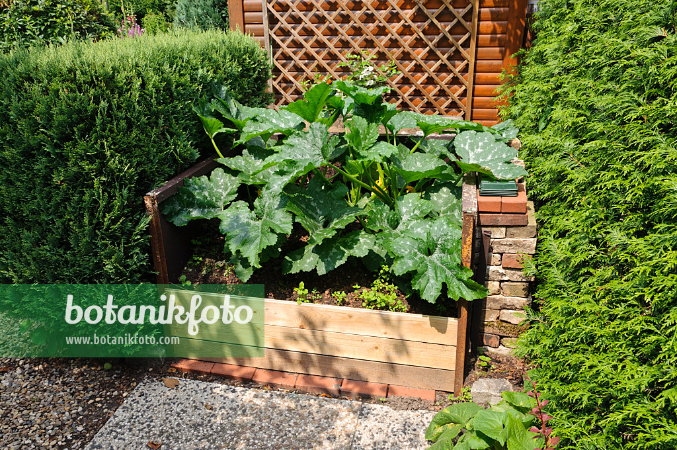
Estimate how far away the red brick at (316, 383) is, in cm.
249.0
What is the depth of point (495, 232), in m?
2.428
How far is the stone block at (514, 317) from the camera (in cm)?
253.7
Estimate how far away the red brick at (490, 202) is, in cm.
240.8
